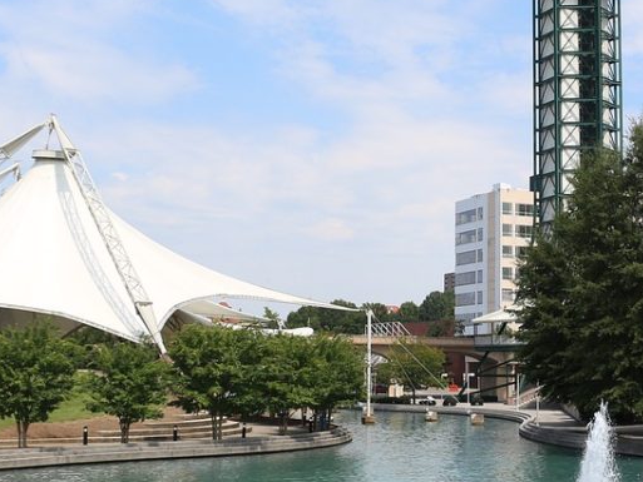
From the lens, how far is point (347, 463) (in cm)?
4721

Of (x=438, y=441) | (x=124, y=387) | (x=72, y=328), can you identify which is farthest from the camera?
(x=72, y=328)

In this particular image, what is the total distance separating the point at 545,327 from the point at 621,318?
8.68 m

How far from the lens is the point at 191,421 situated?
61.1 meters

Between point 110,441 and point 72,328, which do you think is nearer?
point 110,441

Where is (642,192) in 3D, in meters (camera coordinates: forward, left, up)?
(49.41, -15.53, 2.33)

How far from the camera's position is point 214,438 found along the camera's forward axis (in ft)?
177

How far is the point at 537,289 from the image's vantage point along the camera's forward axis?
57.7 meters

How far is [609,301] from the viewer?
47.8 meters

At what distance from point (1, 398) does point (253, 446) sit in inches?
488

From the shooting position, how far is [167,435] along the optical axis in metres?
55.7

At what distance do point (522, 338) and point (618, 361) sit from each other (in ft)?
45.7

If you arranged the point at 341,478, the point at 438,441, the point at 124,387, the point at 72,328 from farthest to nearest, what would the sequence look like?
1. the point at 72,328
2. the point at 438,441
3. the point at 124,387
4. the point at 341,478

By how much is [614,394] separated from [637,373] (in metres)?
1.47

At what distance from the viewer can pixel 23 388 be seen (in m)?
46.4

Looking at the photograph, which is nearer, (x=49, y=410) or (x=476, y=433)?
(x=49, y=410)

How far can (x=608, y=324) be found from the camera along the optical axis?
153ft

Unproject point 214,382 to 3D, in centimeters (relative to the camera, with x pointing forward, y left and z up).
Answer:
(5297, 512, -693)

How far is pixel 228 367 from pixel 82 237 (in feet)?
86.0

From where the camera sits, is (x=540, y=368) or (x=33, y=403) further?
(x=540, y=368)

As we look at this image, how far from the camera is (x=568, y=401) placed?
181ft

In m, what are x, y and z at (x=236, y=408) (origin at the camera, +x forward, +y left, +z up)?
(53.66, 4.14, -8.34)

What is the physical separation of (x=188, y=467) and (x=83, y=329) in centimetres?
2705
